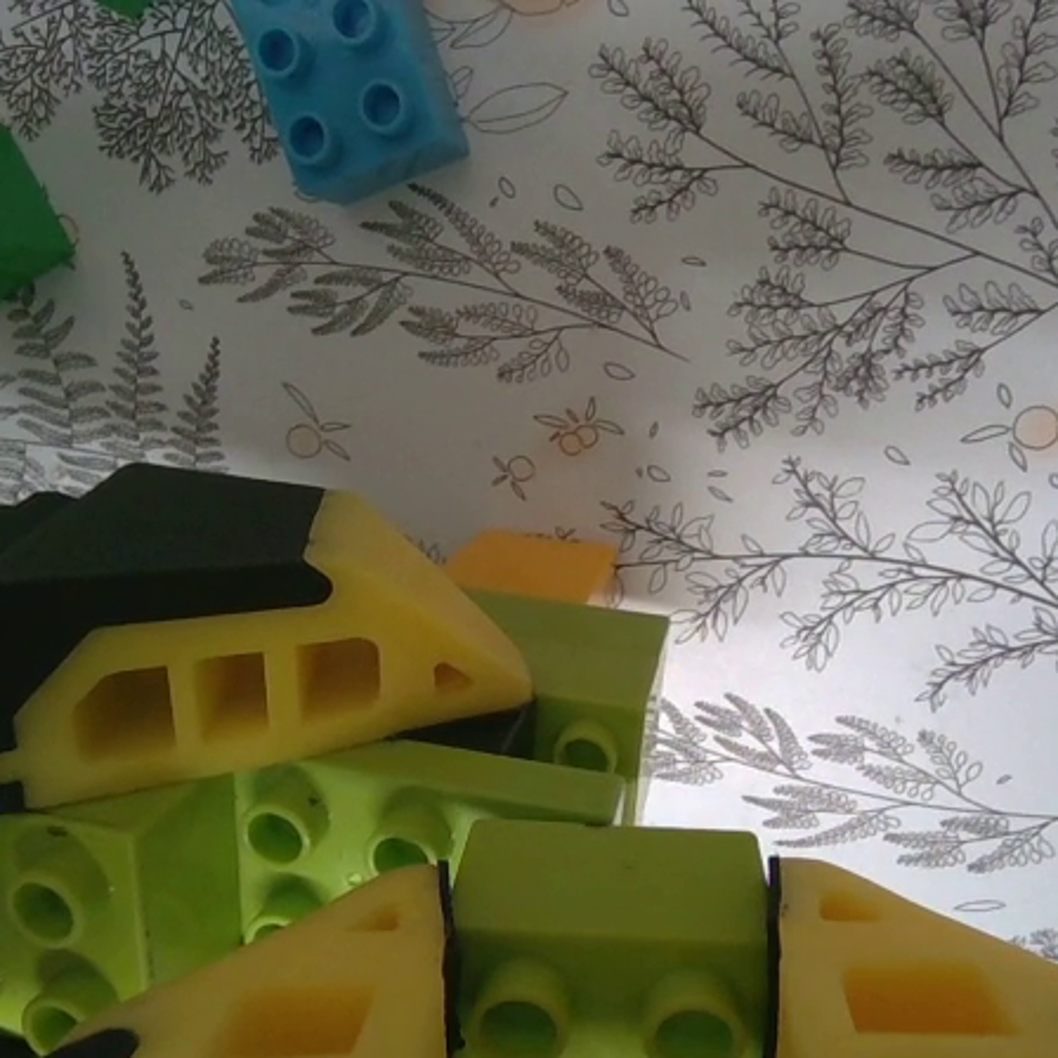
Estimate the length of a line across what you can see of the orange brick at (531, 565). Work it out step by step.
True size ≈ 3.4 cm
Edge pixels: (455, 555), (614, 576)
Apparent size = sqrt((614 - 455)^2 + (576 - 555)^2) = 160 px
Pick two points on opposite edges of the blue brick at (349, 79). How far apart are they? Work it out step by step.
True size ≈ 3.4 cm
Edge pixels: (269, 109), (436, 49)
Apparent size = sqrt((436 - 269)^2 + (109 - 49)^2) = 177 px
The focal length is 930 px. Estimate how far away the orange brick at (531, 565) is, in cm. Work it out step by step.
Distance = focal length * true size / apparent size = 930 * 3.4 / 160 = 19.8 cm
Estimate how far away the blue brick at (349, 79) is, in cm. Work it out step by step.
Distance = focal length * true size / apparent size = 930 * 3.4 / 177 = 17.9 cm
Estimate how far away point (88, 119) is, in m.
0.204
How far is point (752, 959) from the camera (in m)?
0.083
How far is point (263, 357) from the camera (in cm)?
21.1
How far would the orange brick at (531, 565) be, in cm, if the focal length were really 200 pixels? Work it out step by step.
Distance = focal length * true size / apparent size = 200 * 3.4 / 160 = 4.2 cm
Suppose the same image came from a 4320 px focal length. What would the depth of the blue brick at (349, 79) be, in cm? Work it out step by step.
Distance = focal length * true size / apparent size = 4320 * 3.4 / 177 = 83.0 cm
